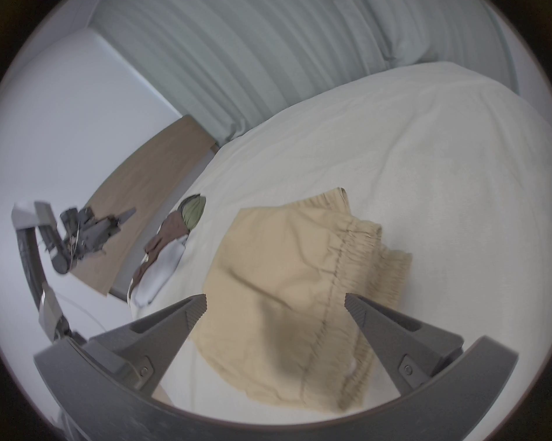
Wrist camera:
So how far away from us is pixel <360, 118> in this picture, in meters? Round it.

about 0.32 m

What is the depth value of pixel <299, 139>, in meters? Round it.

about 0.44 m

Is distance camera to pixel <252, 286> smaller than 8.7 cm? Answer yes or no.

no

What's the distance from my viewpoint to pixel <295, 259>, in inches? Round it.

about 7 in

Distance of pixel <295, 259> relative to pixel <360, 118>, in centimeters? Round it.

about 40 cm

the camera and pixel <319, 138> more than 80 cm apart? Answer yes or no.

no

